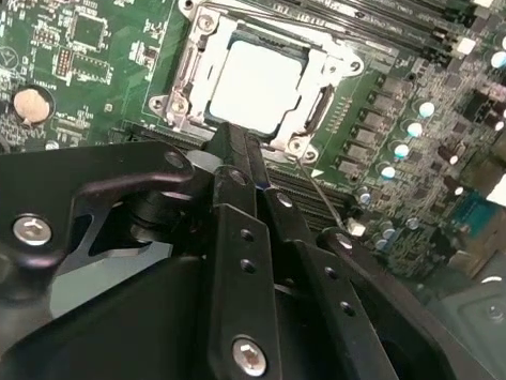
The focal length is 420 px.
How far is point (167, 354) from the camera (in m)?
0.07
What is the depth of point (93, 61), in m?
0.23
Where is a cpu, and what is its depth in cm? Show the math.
Position in the image: (258, 85)
Endpoints: (220, 74), (297, 103)
Size in the image = sqrt((297 - 220)^2 + (103 - 74)^2) = 82 px
True size ≈ 4.6 cm
Distance from the camera = focal length * true size / size in the image = 420 * 4.6 / 82 = 23.6 cm
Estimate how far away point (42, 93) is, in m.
0.24
